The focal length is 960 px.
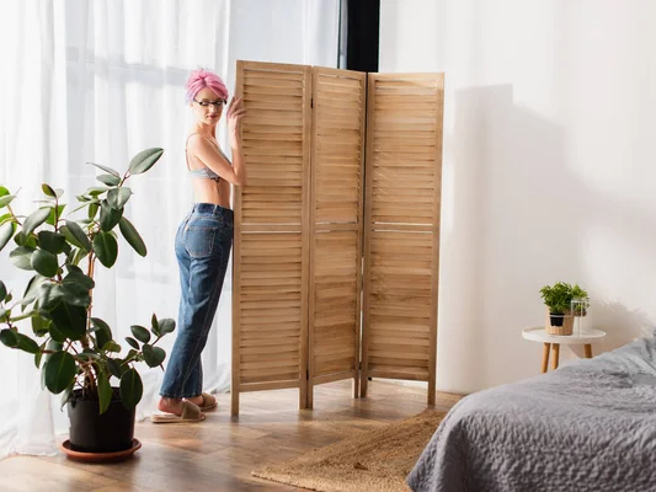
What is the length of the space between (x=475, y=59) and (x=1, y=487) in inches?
124

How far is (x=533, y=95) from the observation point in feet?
16.2

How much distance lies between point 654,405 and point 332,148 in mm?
2177

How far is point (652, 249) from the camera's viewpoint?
465 cm

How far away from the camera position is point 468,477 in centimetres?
300

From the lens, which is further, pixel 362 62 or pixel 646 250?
pixel 362 62

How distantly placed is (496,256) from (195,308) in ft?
5.42

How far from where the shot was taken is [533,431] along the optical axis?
2.91 m

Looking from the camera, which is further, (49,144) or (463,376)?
(463,376)

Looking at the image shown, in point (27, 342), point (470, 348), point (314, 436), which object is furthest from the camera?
point (470, 348)

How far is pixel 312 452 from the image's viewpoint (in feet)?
13.0

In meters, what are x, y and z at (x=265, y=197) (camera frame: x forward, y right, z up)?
(4.53, -0.30, 0.23)

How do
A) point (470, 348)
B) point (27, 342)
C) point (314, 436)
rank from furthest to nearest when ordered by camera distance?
point (470, 348)
point (314, 436)
point (27, 342)

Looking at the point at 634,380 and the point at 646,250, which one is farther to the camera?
the point at 646,250

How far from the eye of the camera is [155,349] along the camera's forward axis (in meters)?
3.81

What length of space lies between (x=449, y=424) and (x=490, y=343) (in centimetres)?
215

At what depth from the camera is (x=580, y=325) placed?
4674mm

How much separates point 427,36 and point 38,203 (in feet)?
7.86

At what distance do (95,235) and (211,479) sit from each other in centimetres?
101

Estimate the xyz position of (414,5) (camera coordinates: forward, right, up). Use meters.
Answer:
(5.29, 0.47, 1.32)

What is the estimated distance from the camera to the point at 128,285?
14.6 ft

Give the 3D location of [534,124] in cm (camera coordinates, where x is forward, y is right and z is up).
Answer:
(495, 106, 62)

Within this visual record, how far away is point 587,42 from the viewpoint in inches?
189
